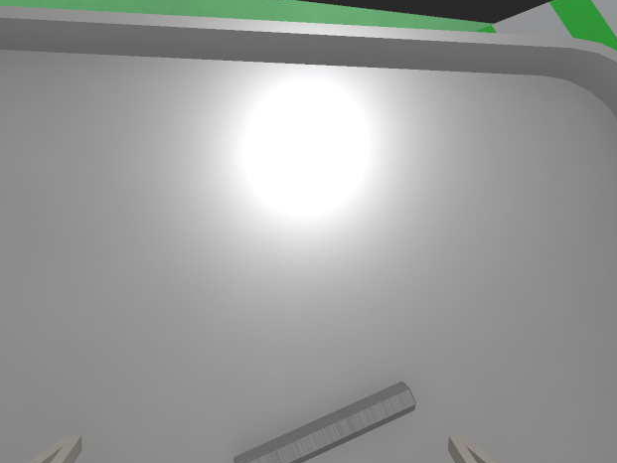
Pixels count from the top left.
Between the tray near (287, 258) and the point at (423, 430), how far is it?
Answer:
The point at (423, 430) and the tray near (287, 258) sit about 0.069 metres from each other.
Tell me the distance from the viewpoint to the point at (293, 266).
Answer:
The estimated depth of the point at (293, 266) from the camera is 0.159 metres.
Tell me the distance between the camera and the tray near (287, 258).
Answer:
Relative to the camera, the tray near (287, 258) sits at a depth of 0.160 metres.
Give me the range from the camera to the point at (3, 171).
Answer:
Along the camera's viewing axis, the point at (3, 171) is 0.156 metres out.
